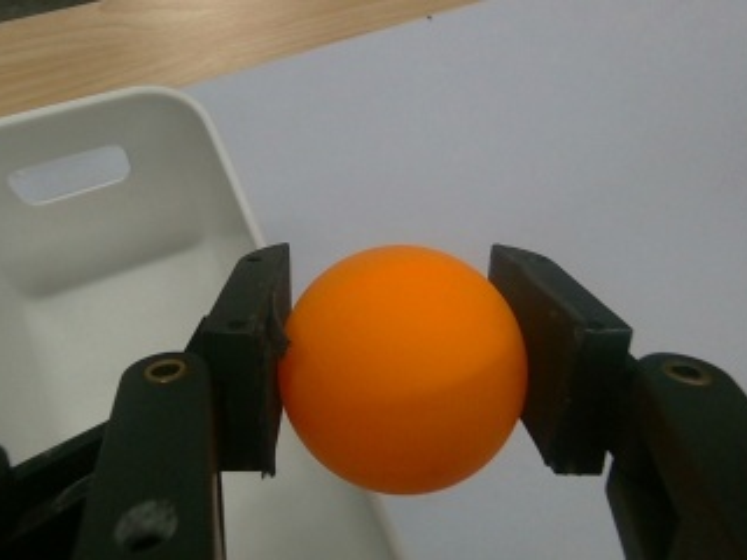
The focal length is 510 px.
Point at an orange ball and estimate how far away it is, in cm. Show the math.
Pixel: (405, 362)
Edges: (281, 369), (526, 369)
Apparent span = 526 - 281 = 245 px
True span ~ 4.2 cm
Depth = focal length * true span / apparent span = 510 * 4.2 / 245 = 8.7 cm
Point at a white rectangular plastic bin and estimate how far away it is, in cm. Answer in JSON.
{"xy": [61, 220], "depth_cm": 19.8}
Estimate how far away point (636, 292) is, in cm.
28.2
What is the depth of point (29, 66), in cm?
30.2
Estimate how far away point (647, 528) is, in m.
0.067
